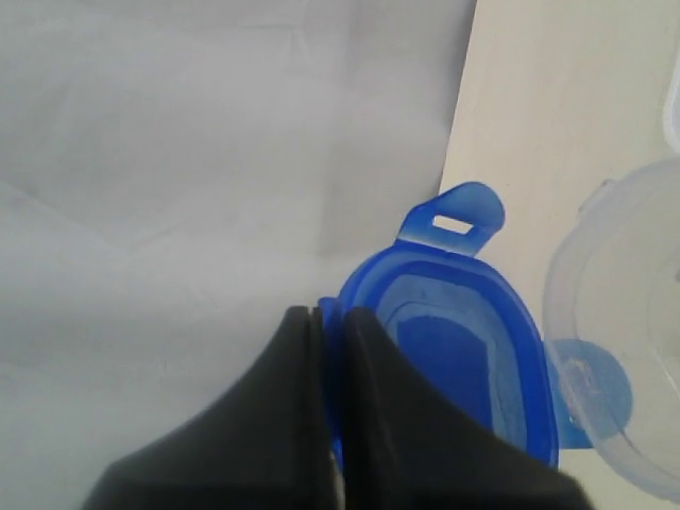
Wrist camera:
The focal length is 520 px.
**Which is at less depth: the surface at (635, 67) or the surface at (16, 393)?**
The surface at (635, 67).

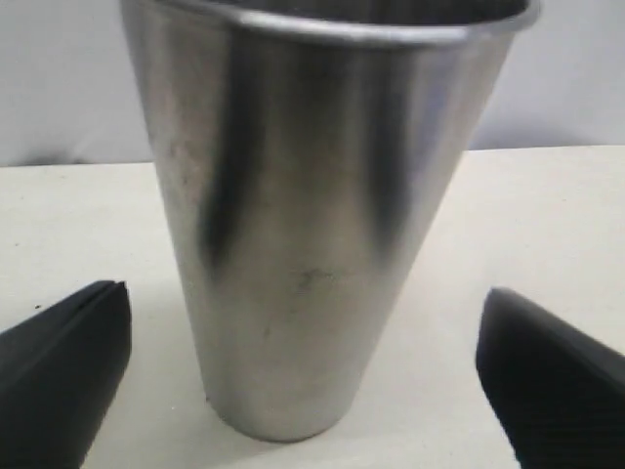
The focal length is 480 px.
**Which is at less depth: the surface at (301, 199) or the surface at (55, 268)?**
The surface at (301, 199).

